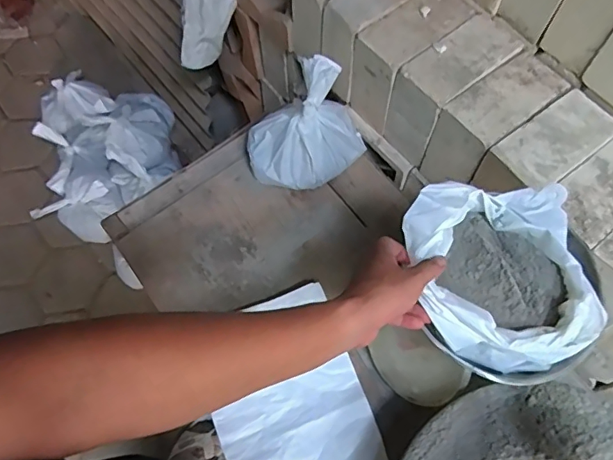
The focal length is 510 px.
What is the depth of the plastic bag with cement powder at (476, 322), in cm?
62.1
